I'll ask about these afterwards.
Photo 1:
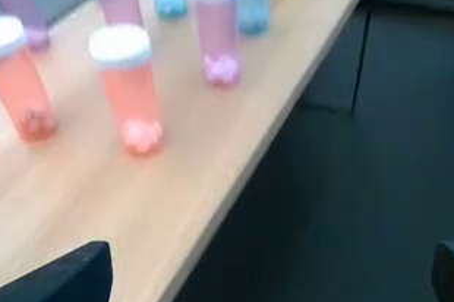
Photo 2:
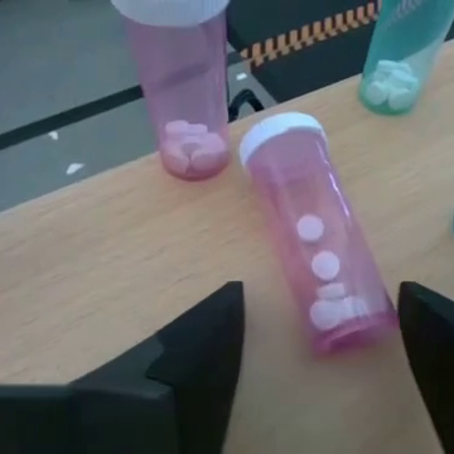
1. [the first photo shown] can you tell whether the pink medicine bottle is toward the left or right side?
left
